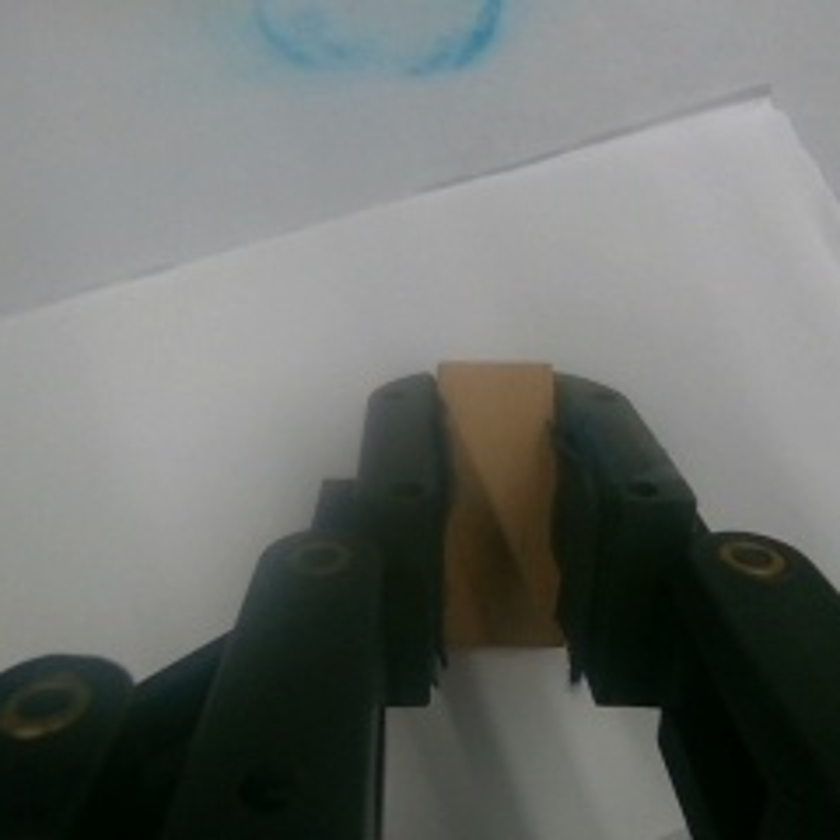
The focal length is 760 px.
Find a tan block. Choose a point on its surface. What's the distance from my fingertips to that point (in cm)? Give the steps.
Where the fingertips would meet: at (489, 464), depth ~ 11.2 cm
Tan block: at (498, 516), depth ~ 9.4 cm
Ahead = object depth - fingertip depth = 9.4 - 11.2 = -1.8 cm
Right of the fingertips ~ 0.0 cm
Down from the fingertips ~ 0.5 cm
Total distance = sqrt(ahead**2 + right**2 + down**2) = sqrt((-1.8)**2 + 0.0**2 + 0.5**2) = 1.9 cm
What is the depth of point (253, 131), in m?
0.137
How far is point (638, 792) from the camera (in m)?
0.102
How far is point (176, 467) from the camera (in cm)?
11.6
